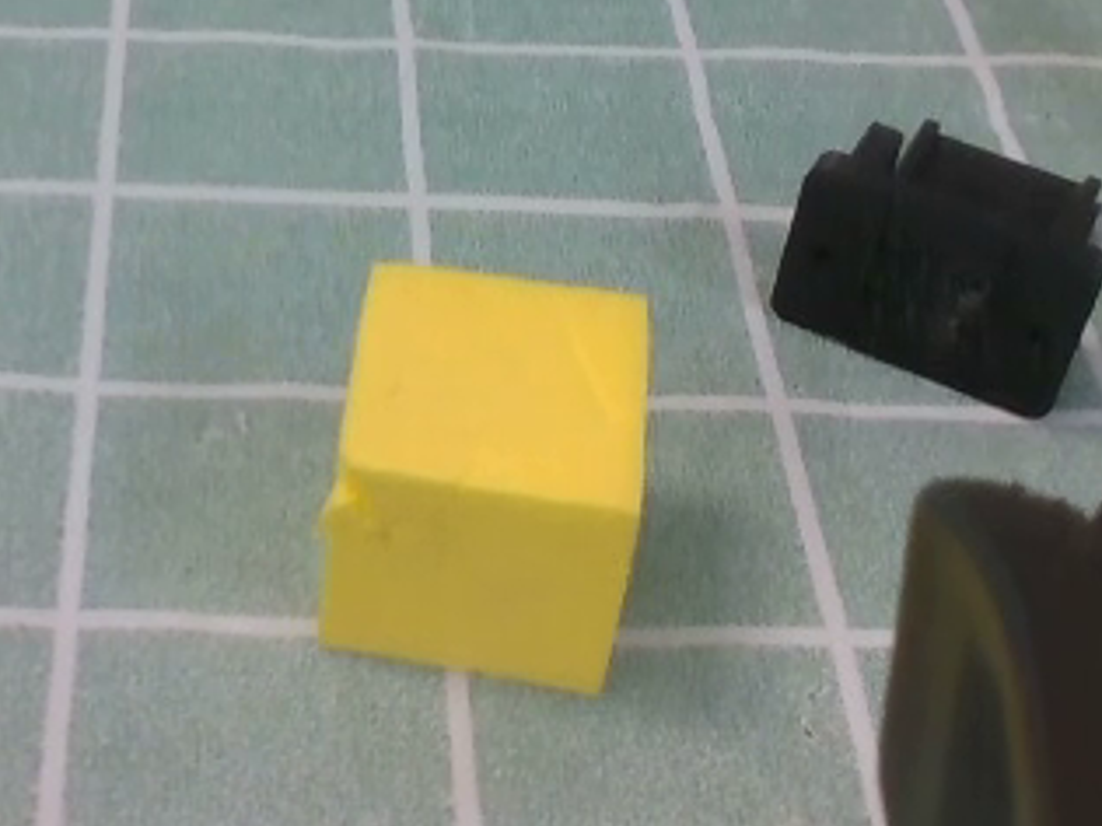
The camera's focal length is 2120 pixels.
Looking through the camera, the yellow block at 488,470 is about 9.5 inches away.
The yellow block at 488,470 is roughly 1.4 inches across.
